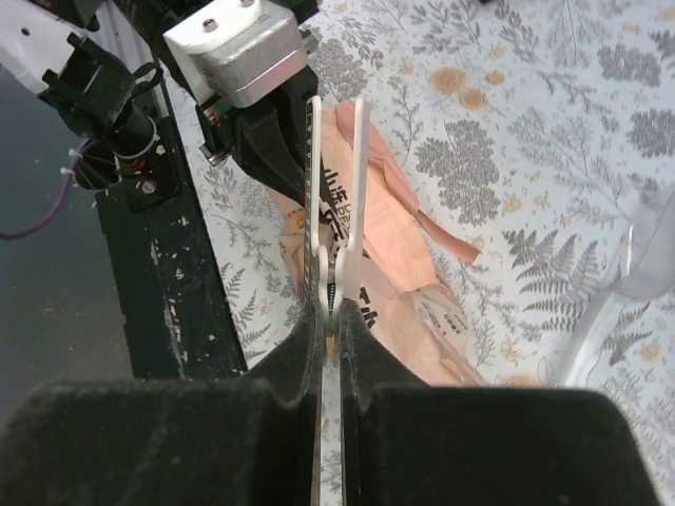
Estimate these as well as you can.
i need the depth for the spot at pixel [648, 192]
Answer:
414 mm
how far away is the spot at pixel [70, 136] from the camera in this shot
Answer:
579 mm
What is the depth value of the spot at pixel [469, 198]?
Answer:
444 mm
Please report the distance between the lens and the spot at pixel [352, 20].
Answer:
555 mm
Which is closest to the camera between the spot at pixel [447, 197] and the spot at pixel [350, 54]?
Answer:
The spot at pixel [447, 197]
